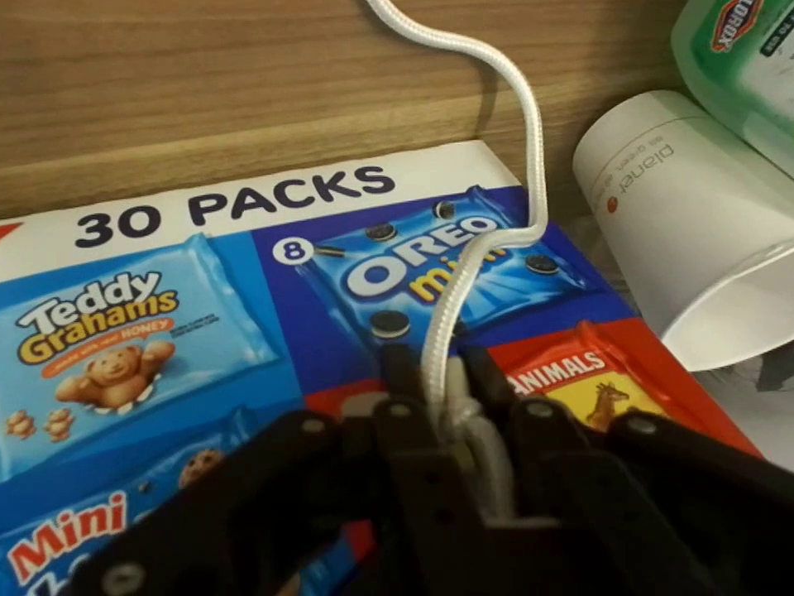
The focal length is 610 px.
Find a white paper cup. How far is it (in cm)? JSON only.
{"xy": [730, 247], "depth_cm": 21.5}
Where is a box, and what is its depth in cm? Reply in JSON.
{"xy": [149, 319], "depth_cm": 19.3}
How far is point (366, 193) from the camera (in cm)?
24.1
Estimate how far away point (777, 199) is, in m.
0.216
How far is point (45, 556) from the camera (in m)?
0.143
